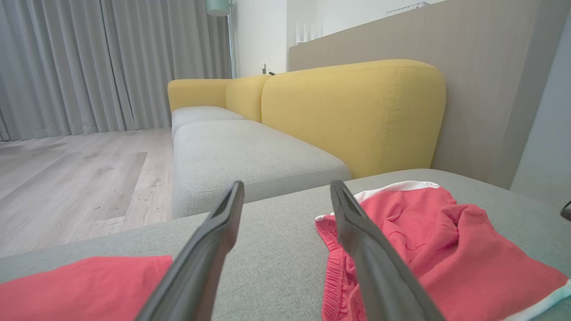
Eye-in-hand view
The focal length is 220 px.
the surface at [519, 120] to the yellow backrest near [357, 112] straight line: 51 cm
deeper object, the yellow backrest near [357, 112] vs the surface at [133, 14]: The surface at [133, 14]
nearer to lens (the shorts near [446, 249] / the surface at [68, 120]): The shorts near [446, 249]
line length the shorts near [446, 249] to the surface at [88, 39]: 368 cm
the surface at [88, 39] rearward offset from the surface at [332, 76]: 152 cm
